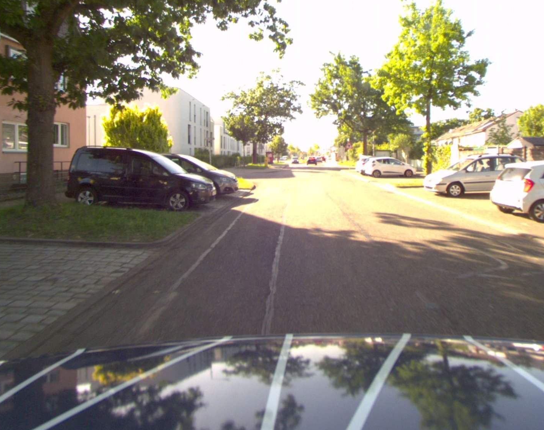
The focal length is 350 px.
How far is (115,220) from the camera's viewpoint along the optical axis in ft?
26.7

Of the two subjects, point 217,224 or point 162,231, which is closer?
point 162,231

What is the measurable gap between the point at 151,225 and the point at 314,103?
3140 cm

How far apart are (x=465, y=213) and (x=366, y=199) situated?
12.4ft

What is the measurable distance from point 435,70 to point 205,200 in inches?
525

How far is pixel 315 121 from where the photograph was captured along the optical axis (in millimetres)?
39173

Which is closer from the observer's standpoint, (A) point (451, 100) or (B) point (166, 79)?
(B) point (166, 79)

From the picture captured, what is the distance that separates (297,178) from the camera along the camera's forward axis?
78.2ft

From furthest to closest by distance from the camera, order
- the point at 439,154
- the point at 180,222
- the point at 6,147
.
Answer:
1. the point at 439,154
2. the point at 6,147
3. the point at 180,222

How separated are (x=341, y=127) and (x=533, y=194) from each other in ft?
96.5

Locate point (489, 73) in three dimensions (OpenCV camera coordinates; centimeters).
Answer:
(1059, -685, 1551)

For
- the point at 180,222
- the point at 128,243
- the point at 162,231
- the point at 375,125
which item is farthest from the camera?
the point at 375,125

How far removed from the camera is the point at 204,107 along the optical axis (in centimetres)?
4784

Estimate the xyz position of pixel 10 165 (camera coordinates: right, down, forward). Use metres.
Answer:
(-10.89, -2.15, 15.00)

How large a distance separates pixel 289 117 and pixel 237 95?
10.4 meters

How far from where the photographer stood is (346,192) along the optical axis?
604 inches

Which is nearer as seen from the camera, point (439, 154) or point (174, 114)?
point (439, 154)

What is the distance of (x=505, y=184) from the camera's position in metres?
8.74

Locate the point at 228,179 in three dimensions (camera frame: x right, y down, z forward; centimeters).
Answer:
(-166, -142, 1346)

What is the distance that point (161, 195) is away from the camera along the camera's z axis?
33.6 feet

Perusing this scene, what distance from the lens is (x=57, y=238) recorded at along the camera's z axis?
7021mm

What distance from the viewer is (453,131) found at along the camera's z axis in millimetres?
75429

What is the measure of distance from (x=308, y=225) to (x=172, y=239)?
3.10m
